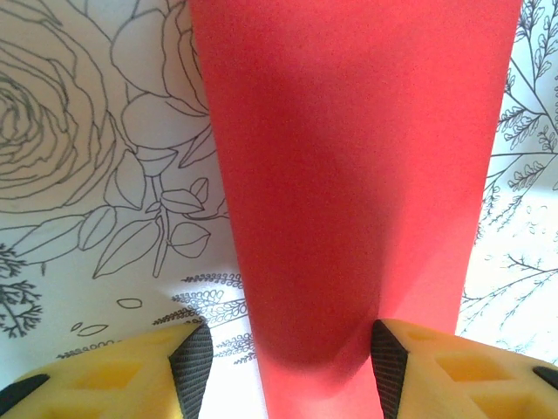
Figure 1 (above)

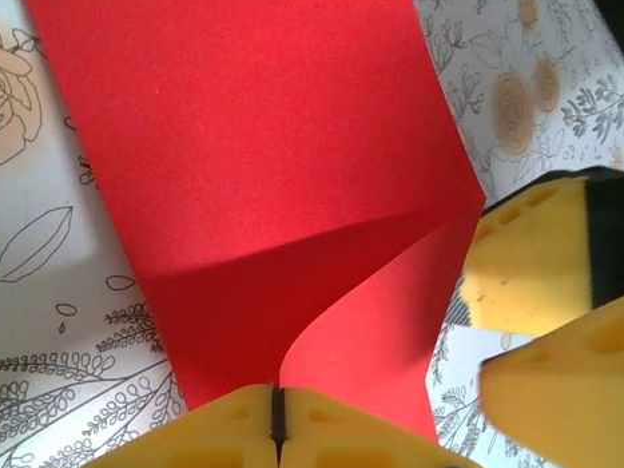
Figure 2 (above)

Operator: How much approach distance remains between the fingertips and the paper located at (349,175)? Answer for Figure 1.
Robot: 0.3 inches.
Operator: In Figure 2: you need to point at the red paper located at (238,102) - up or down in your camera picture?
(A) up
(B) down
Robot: A
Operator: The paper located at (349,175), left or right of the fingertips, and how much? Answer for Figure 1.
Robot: Right 0.6 inches.
